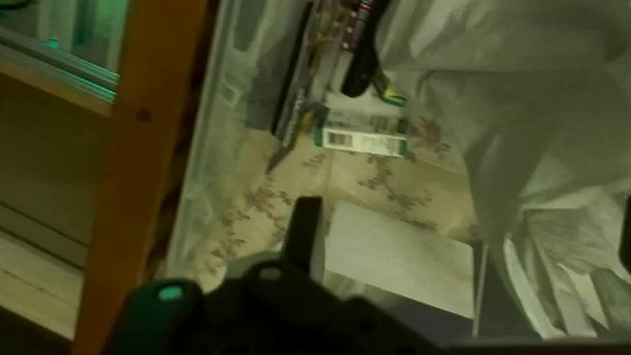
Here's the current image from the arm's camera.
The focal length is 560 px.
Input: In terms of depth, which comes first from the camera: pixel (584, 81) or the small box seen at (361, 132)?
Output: Pixel (584, 81).
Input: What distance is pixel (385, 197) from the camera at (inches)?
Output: 27.6 inches.
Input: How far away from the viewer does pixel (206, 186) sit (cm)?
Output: 46.0 centimeters.
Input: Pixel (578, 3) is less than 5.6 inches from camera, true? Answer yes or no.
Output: No.
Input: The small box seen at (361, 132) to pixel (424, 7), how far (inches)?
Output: 8.1 inches.
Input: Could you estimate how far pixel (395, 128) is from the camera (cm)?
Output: 63.8 centimeters.
